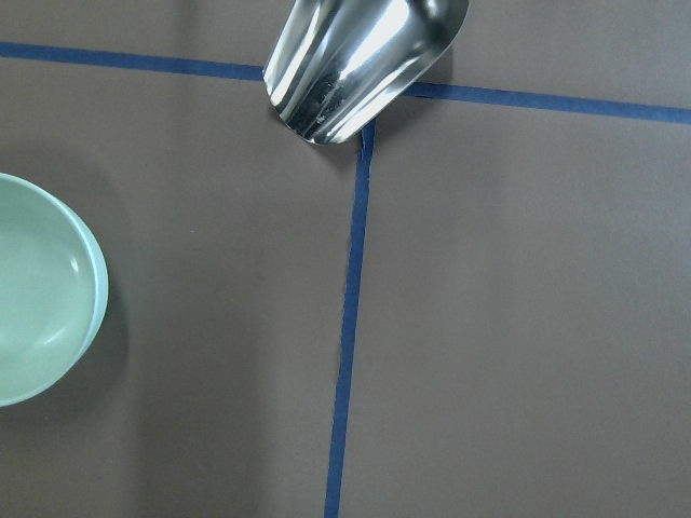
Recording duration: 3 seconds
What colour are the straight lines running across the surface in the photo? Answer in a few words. Dark blue
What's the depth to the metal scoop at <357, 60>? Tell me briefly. Approximately 12.6 inches.
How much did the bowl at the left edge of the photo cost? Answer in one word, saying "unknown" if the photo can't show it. Unknown
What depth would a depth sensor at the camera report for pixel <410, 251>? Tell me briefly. Somewhere near 13.6 inches.
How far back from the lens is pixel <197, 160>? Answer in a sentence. It's roughly 13.4 inches from the lens.
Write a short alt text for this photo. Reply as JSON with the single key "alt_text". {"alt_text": "A shiny metal scoop and part of a pale green bowl above a grey-brown surface marked with blue lines."}
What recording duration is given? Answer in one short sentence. The recording duration is 3 seconds.
